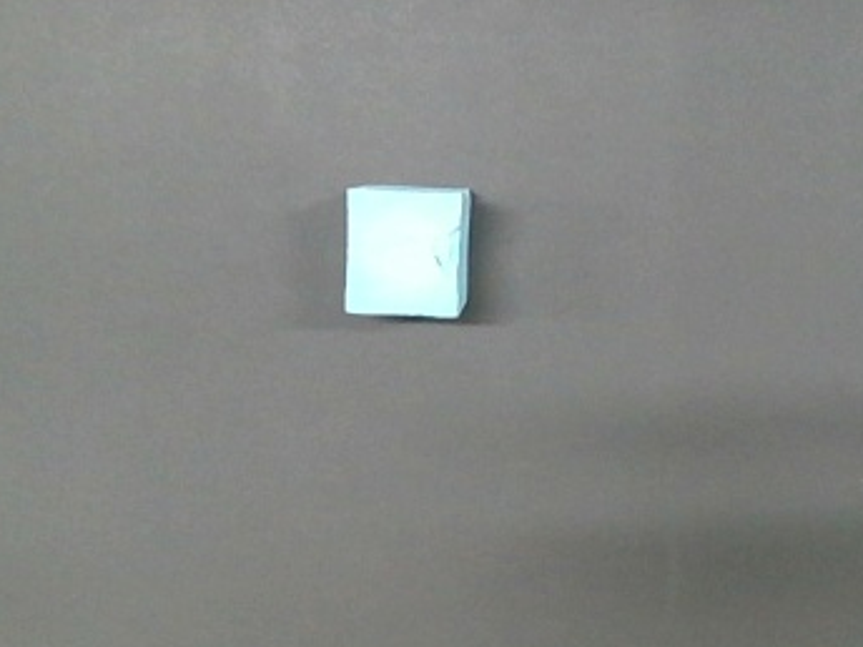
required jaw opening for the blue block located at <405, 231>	6.0 centimeters
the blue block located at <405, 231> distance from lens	48.1 centimeters
